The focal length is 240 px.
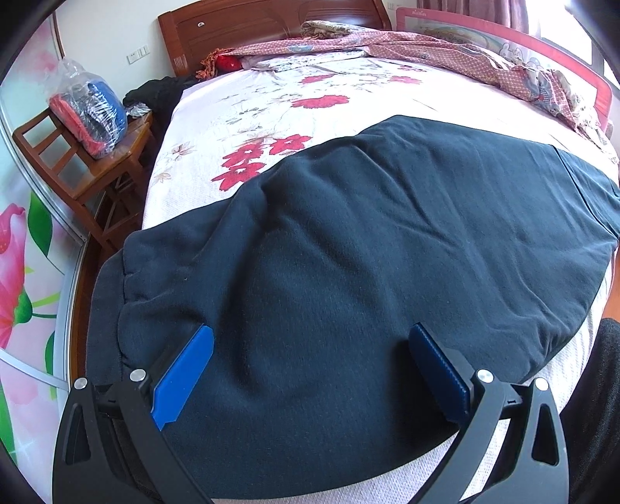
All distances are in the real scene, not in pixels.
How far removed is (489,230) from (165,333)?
0.756 feet

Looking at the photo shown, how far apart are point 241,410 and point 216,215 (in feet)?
0.405

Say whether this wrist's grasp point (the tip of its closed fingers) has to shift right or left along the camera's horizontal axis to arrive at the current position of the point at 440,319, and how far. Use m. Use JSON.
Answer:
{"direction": "right", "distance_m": 0.072}

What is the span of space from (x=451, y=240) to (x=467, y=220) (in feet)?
0.104

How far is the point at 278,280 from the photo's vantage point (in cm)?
11.9

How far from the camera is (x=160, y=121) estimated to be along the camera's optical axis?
0.933m

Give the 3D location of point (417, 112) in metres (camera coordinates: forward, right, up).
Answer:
(0.296, 0.171, 0.235)

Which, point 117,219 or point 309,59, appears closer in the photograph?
point 309,59

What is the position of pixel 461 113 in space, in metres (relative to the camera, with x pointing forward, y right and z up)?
(0.299, 0.271, 0.264)

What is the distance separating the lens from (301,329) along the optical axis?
105mm

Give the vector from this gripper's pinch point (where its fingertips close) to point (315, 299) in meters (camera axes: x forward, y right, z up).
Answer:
(-0.016, 0.003, 0.016)

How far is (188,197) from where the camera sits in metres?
0.234

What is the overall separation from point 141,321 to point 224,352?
0.054 meters

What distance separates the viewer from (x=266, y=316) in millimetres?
108

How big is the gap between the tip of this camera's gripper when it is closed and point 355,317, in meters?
0.030

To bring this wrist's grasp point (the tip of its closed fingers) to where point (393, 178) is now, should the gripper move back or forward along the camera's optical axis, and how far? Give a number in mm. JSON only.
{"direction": "forward", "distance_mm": 36}

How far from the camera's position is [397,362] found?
0.098 m

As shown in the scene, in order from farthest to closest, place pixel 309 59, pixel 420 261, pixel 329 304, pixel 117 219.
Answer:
pixel 117 219 → pixel 309 59 → pixel 420 261 → pixel 329 304

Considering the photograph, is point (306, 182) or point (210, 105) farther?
point (210, 105)

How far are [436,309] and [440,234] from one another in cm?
5.8

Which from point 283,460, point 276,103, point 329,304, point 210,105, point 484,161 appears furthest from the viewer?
point 210,105

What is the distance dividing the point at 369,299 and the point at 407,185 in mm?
102

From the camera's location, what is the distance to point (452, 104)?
0.326m

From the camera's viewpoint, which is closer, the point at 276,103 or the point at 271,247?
the point at 271,247

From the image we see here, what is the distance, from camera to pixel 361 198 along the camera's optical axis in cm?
15.4

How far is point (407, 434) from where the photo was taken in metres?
0.073

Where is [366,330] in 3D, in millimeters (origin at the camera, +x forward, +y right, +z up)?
(108, 27, -33)
